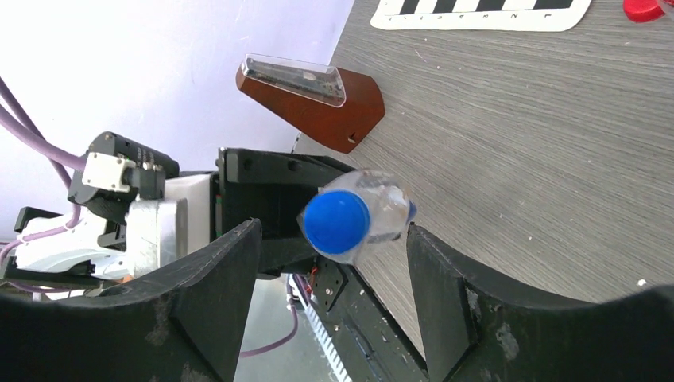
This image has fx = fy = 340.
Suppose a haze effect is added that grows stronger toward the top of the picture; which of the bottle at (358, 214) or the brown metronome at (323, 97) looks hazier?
The brown metronome
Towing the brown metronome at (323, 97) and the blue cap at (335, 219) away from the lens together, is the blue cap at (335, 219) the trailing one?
Yes
